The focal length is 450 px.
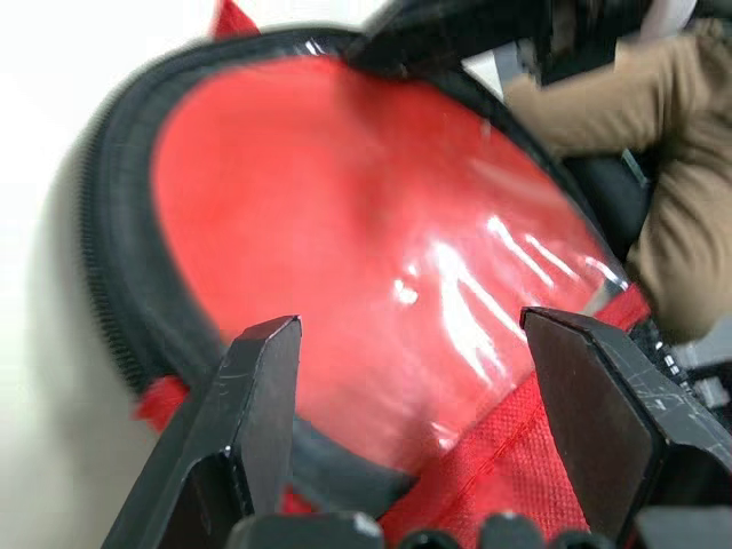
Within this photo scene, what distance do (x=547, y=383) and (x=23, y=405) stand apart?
0.12 m

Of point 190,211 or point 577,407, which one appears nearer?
point 577,407

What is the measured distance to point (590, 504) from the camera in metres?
0.07

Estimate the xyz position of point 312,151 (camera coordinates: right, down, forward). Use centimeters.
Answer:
(-2.1, -4.8, 17.3)

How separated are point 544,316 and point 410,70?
156 mm

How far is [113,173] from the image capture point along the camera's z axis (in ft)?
0.41

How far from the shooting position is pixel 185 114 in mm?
149

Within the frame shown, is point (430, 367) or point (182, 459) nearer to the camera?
point (182, 459)

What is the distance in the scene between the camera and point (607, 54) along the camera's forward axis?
17.2 centimetres

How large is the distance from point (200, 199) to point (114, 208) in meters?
0.02

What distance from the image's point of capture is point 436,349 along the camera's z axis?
151mm

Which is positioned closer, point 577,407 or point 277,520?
point 277,520

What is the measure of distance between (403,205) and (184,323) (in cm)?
9.9

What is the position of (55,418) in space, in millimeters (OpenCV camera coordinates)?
(-74, 33, 105)

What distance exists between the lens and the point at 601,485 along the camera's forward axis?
0.07m

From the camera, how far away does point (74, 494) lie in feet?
0.34

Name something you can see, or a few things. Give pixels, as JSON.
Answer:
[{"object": "brown sleeve", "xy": [674, 173]}]

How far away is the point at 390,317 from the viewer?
0.15 metres
